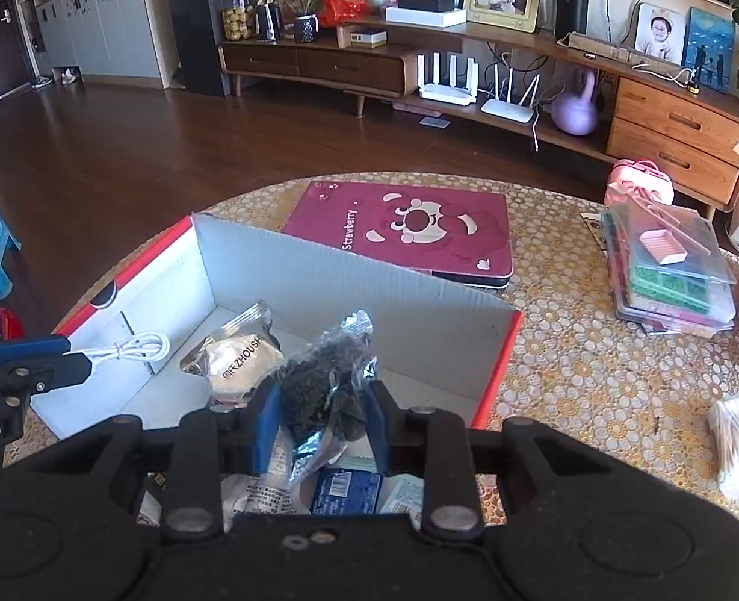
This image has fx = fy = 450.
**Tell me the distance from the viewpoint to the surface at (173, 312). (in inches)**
14.6

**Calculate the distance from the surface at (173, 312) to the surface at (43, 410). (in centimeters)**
15.6

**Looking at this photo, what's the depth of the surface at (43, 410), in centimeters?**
23.7

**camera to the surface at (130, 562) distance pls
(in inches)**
1.7

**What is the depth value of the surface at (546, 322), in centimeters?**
41.1

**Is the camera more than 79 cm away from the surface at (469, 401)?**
No

